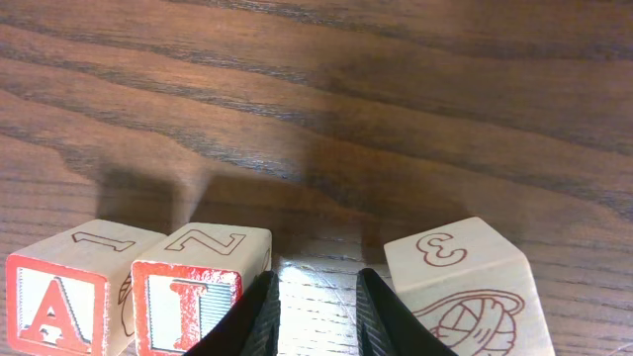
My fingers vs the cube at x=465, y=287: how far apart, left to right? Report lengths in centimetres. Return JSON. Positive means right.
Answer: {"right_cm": 3.5}
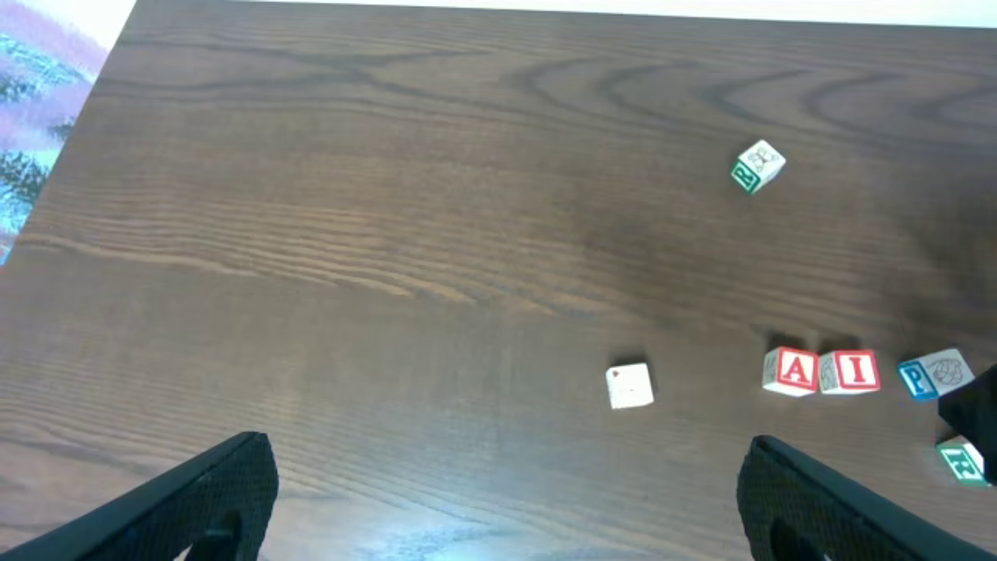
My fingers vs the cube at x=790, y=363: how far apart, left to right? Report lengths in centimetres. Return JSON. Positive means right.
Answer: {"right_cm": 22.4}
